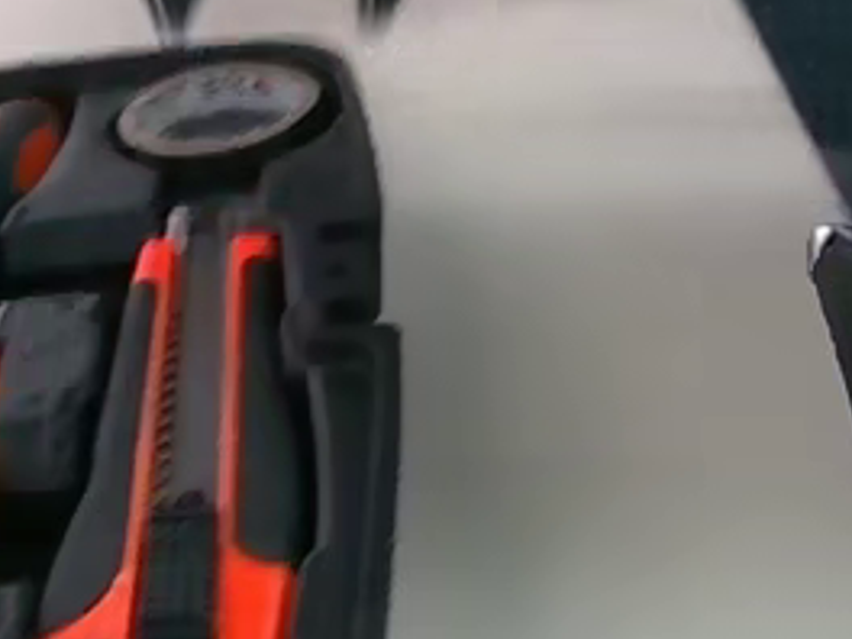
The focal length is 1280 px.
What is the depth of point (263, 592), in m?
0.181
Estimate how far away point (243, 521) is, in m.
0.194
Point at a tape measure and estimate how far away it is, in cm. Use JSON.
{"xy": [237, 104], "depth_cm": 31.8}
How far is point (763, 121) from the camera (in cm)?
32.3
